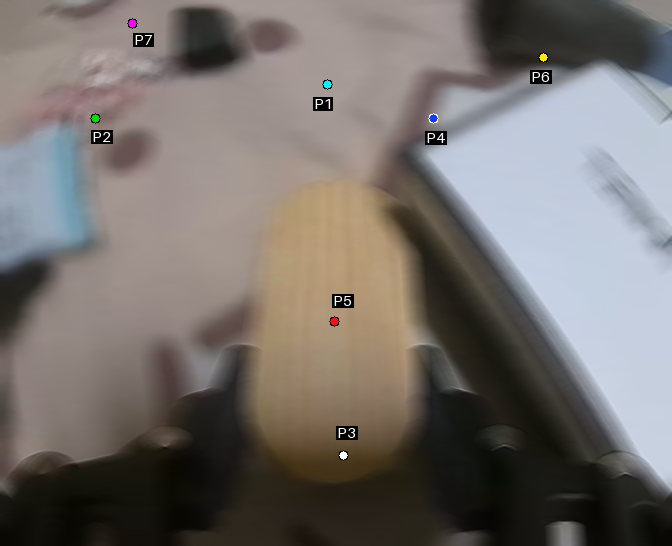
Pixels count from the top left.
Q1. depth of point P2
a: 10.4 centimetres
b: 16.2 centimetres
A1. b

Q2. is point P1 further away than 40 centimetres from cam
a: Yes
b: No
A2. b

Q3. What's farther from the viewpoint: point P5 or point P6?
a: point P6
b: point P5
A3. a

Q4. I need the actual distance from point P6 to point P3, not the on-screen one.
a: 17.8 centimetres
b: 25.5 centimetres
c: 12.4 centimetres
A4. a

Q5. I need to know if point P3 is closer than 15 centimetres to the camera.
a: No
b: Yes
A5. b

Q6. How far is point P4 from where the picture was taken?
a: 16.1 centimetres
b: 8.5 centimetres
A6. a

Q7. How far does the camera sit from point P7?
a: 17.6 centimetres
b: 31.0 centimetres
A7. a

